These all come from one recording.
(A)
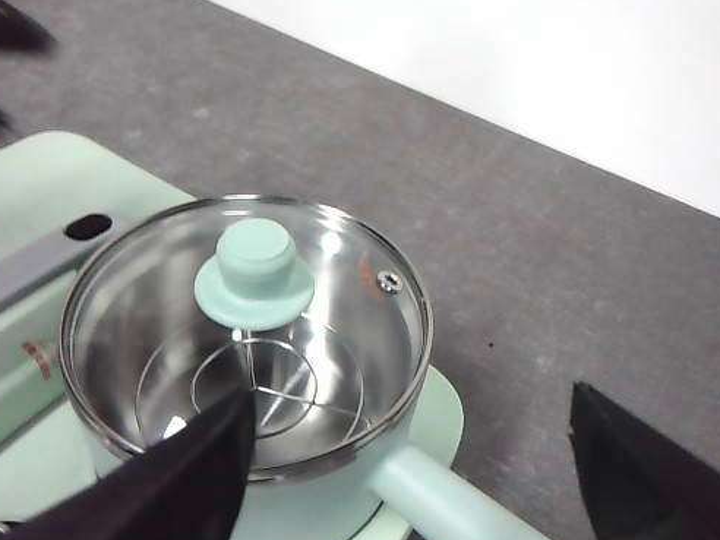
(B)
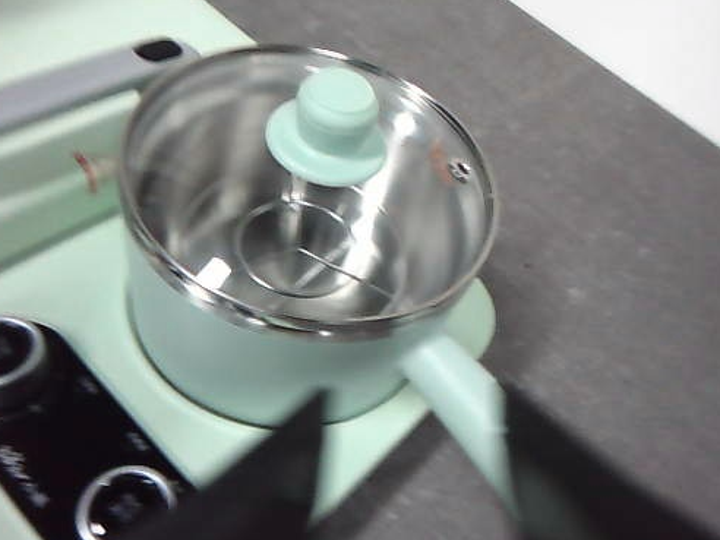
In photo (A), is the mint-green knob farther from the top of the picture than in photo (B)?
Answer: Yes.
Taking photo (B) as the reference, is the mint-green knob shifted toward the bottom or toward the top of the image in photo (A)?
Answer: Toward the bottom.
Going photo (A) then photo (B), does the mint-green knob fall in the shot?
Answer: No.
